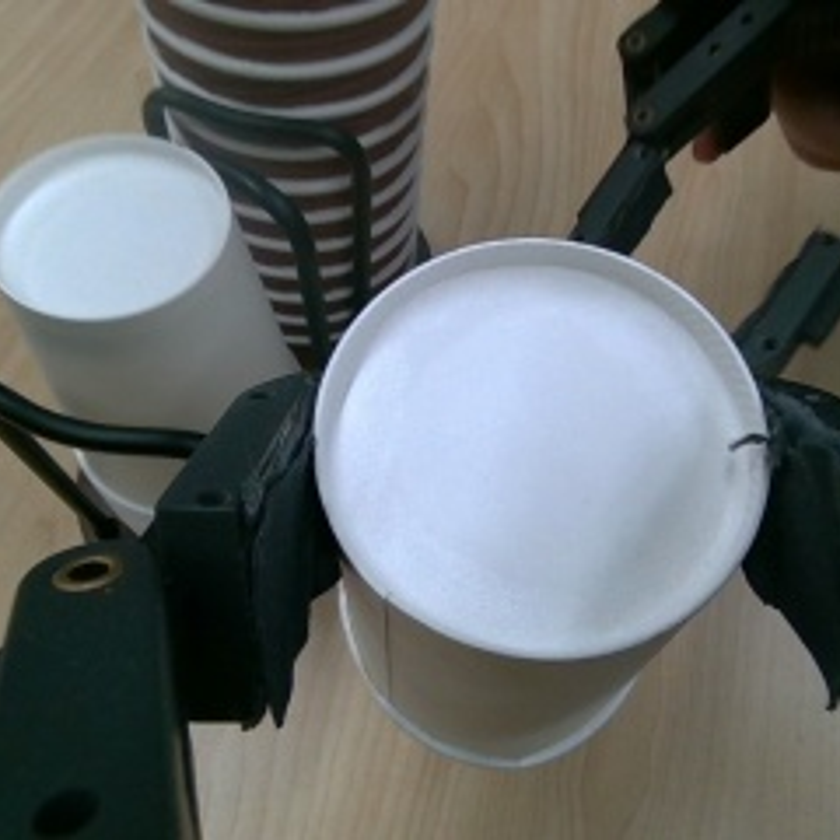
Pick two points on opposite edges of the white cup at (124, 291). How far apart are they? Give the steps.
Physical size ≈ 5.1 cm
Endpoints: (31, 338), (240, 233)
Apparent size = √((240 − 31)² + (338 − 233)²) = 234 px
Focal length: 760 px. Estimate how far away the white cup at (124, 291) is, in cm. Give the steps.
Depth = focal length × physical size / apparent size = 760 × 5.1 / 234 = 16.6 cm
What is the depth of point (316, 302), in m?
0.224
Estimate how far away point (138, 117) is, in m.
0.382
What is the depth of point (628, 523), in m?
0.083
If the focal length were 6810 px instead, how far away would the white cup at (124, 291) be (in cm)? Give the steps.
Depth = focal length × physical size / apparent size = 6810 × 5.1 / 234 = 148.4 cm
